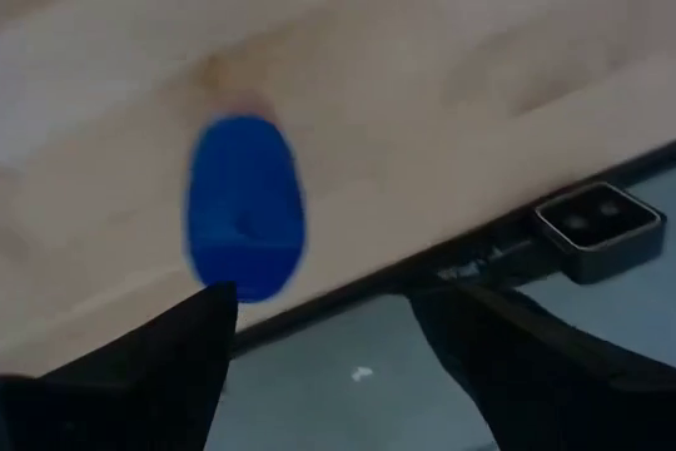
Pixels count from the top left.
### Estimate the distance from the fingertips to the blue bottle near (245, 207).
The fingertips are 1.9 inches from the blue bottle near (245, 207).

